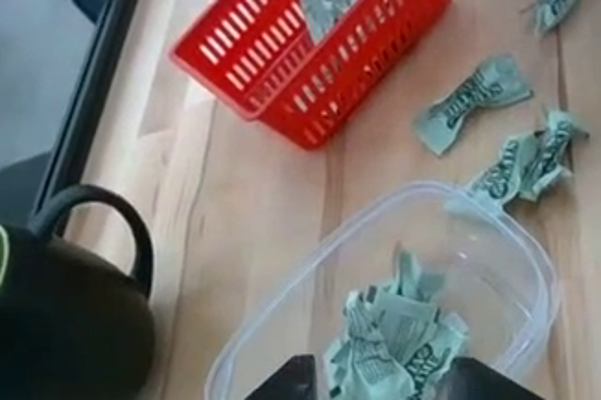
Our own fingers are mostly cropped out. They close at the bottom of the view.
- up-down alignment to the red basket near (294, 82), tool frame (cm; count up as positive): 4.6
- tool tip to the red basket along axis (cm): 22.4
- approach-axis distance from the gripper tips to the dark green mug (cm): 14.9
